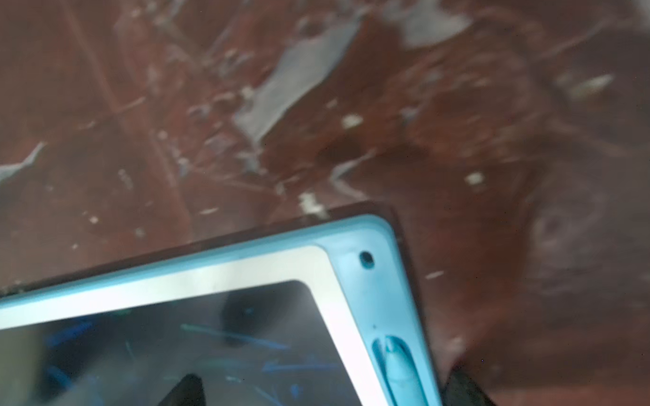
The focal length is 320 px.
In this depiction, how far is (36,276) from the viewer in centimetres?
11.8

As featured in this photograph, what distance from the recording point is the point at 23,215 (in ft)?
0.343

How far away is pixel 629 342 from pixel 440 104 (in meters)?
0.072

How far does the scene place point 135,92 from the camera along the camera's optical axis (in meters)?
0.076

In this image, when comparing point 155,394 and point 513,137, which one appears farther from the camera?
point 155,394

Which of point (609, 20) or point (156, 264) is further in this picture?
point (156, 264)

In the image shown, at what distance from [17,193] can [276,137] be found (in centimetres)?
9.2

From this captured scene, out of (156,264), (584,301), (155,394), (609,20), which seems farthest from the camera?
(155,394)

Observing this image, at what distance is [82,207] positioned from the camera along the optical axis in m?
0.097

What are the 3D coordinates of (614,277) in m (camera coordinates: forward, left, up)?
(0.070, -0.063, -0.015)

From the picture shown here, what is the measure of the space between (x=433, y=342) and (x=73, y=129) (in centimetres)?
11.2

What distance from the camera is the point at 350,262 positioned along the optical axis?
0.263 feet

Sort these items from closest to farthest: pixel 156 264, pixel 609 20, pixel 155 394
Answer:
1. pixel 609 20
2. pixel 156 264
3. pixel 155 394

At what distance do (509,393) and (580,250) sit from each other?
48 millimetres

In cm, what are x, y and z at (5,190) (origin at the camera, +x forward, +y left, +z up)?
(10.1, 10.3, 0.4)

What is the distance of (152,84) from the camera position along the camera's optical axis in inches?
2.91

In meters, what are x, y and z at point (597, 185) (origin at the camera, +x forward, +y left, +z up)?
(0.063, -0.053, 0.003)

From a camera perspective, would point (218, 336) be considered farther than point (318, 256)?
Yes

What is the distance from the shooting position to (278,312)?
9.4 cm

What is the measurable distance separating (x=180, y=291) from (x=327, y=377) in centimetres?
5.3

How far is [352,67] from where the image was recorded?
6.3 centimetres

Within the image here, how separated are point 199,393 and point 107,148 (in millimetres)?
69

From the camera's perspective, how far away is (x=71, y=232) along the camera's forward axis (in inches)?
4.06
